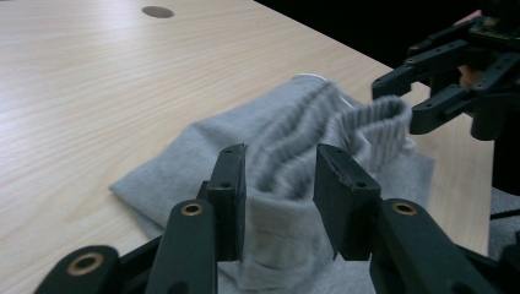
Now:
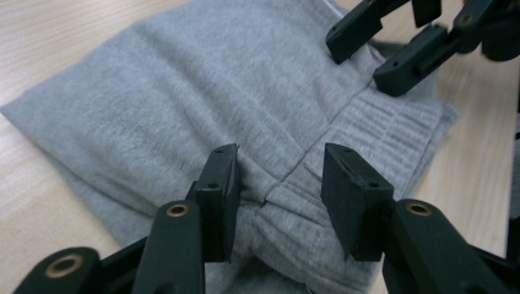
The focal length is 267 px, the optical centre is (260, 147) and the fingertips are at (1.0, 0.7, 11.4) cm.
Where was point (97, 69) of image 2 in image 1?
[181, 151]
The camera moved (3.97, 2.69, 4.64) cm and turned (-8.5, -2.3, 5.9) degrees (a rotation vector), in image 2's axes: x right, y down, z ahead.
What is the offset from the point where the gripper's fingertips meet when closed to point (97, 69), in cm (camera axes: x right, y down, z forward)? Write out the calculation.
Match in image 1: (181, 151)
Lens distortion: small
Without the rotation = (181, 151) rotated by (8.5, 2.3, -5.9) degrees = (191, 119)
Shift in x = 191 - 97 = 94 px
Pixels from centre = 191 - 260 = -69 px
Depth = (focal length × move right - pixels from centre × move ahead) / shift = (267 × 3.97 - (-69) × 4.64) / 94 = (1059.99 - (-320.16)) / 94 = 1380.15 / 94 = 14.7 cm
Right of the camera = (x - centre x) × depth / focal length = (97 - 260) × 14.7 / 267 = -9.0 cm
Down from the camera = (y - centre y) × depth / focal length = (69 - 147) × 14.7 / 267 = -4.3 cm
From the fingertips = (right, down, depth) - fingertips = (-9.0, -4.3, 14.7) - (1.0, 0.7, 11.4) = (-10.0, -5.0, 3.3) cm
Would closing now pinch that exact spot? no
